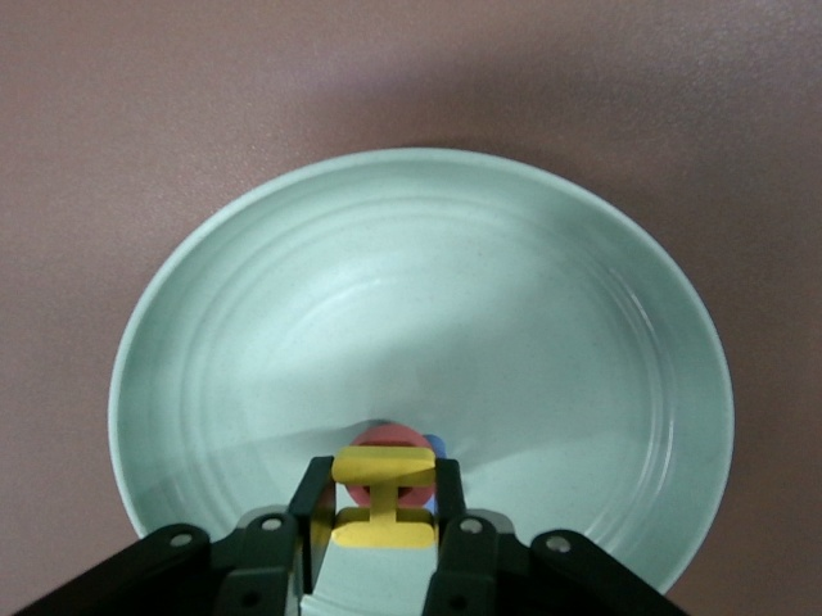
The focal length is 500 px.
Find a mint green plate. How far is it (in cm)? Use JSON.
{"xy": [452, 294], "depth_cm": 16.8}
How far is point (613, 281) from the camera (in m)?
0.155
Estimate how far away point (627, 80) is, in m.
0.150
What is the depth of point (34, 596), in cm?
21.5
